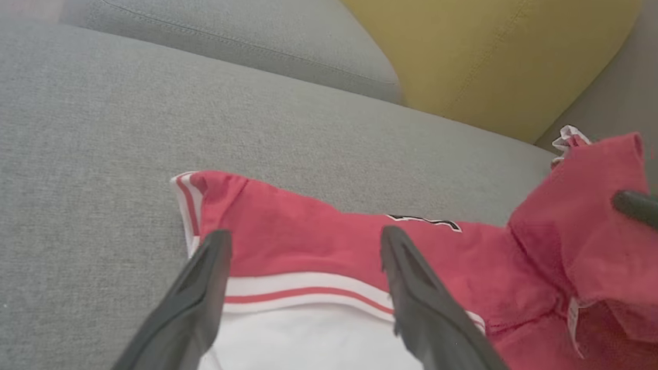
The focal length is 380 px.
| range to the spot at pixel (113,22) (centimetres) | 47.7 |
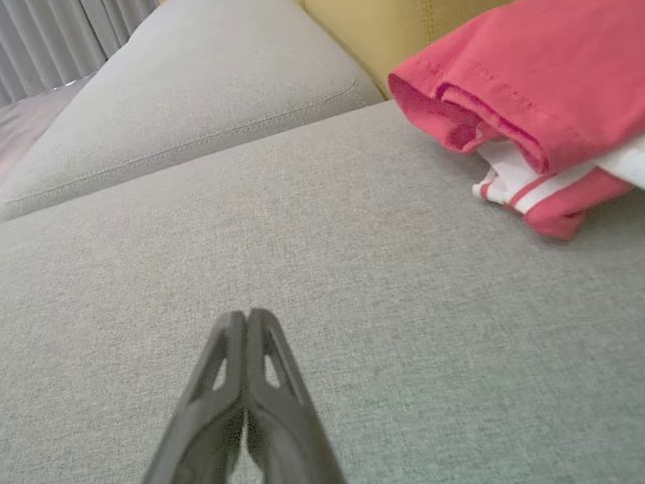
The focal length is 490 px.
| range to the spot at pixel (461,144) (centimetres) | 27.8 |
